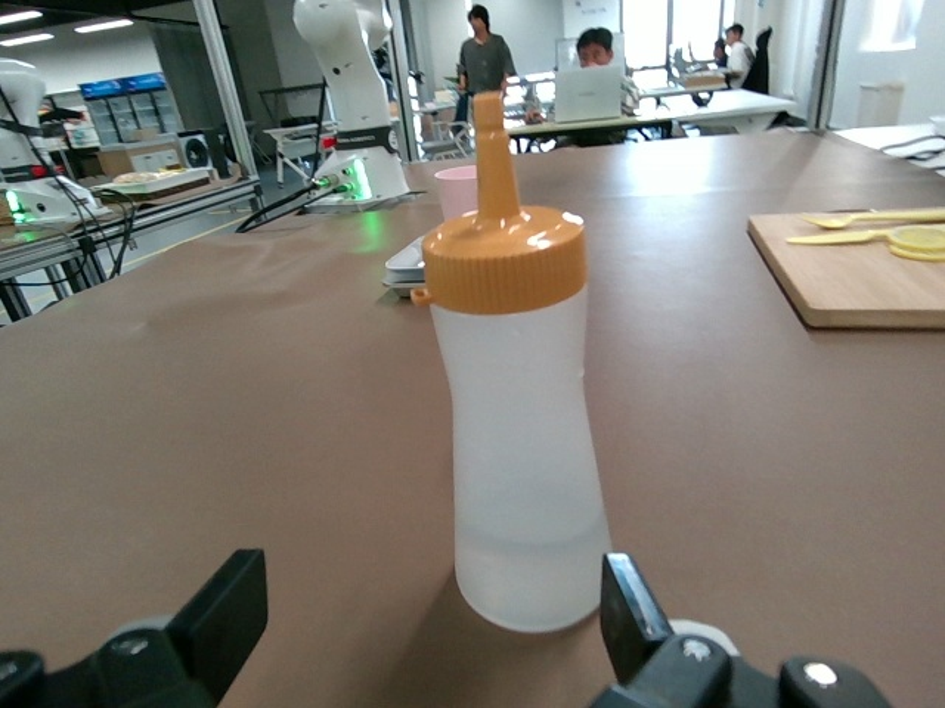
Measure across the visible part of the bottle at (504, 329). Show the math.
Real span ≈ 19.6 cm
Opposite edges: (485, 92), (530, 632)
Span in the image = sqrt((530 - 485)^2 + (632 - 92)^2) = 542 px
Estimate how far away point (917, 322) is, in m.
0.428
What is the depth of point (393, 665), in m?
0.221
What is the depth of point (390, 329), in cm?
54.3
